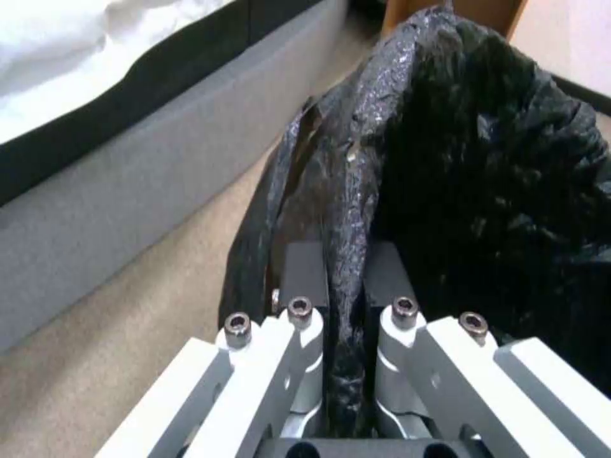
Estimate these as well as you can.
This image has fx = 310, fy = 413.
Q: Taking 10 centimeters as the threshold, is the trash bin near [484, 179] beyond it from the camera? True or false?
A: true
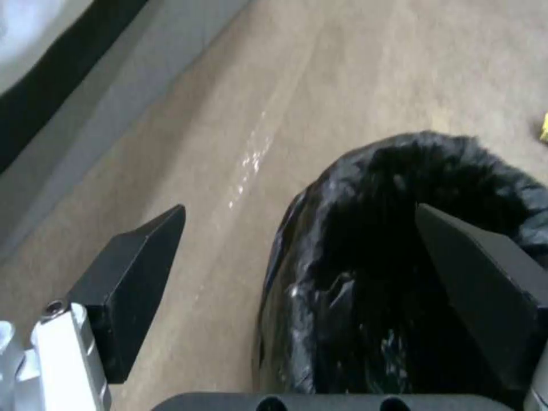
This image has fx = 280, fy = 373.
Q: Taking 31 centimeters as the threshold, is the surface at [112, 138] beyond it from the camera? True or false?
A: true
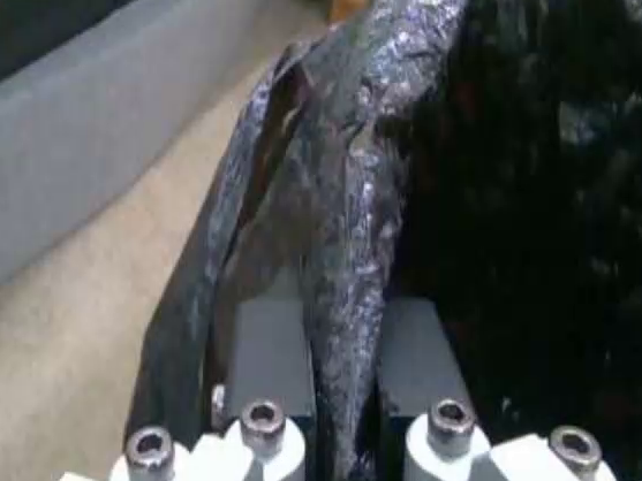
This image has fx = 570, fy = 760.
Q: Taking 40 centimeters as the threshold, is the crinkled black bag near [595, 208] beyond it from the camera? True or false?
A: false
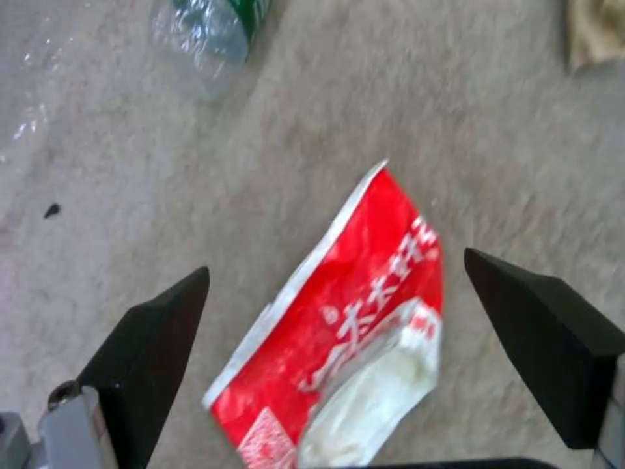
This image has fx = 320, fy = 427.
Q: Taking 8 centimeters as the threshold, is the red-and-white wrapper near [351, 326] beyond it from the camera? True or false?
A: true
